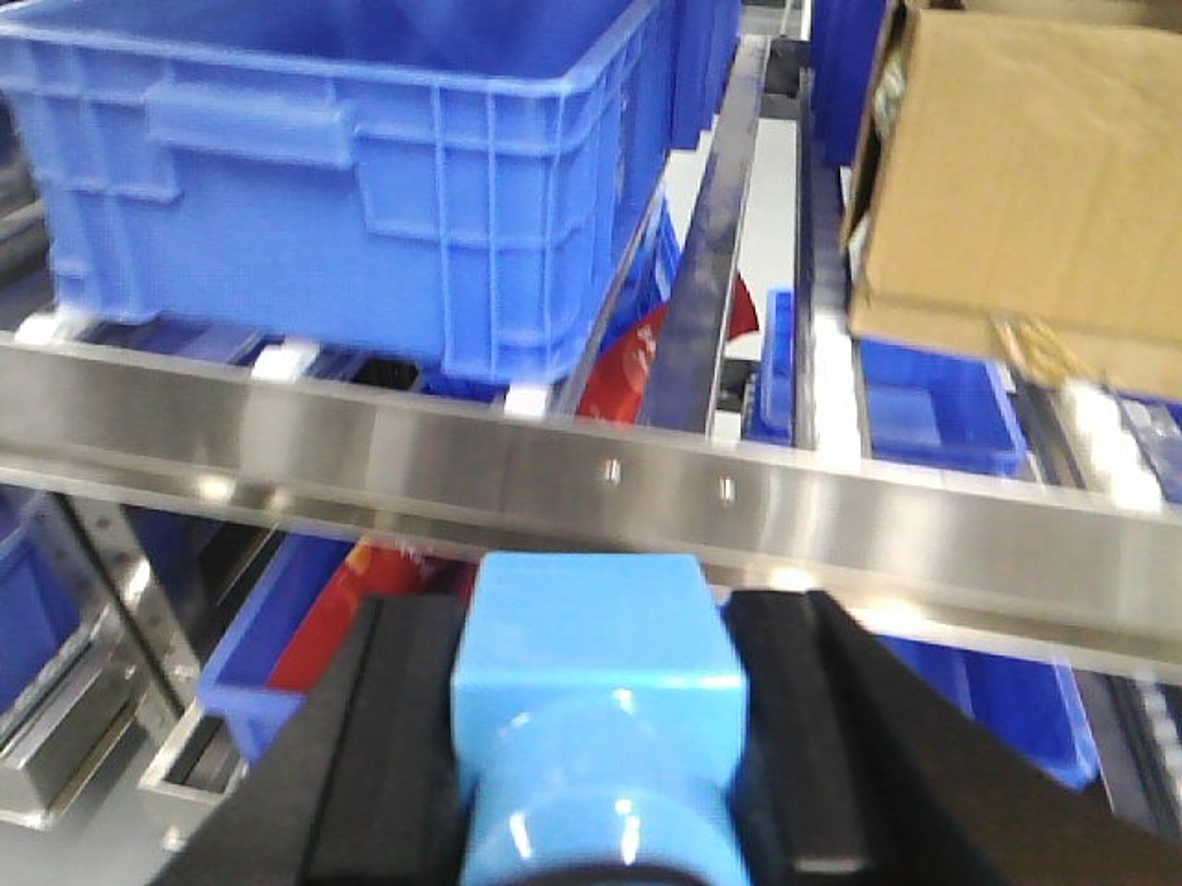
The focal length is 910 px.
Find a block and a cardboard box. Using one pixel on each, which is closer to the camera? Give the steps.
Block: at (597, 672), depth ≈ 9.3 cm
Cardboard box: at (1035, 167), depth ≈ 48.9 cm
Compare the depths: 9.3 < 48.9
Answer: block
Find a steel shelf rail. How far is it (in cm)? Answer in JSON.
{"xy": [554, 462], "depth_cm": 47.8}
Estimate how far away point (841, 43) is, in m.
0.85
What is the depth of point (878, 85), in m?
0.56
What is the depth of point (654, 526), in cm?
47.8
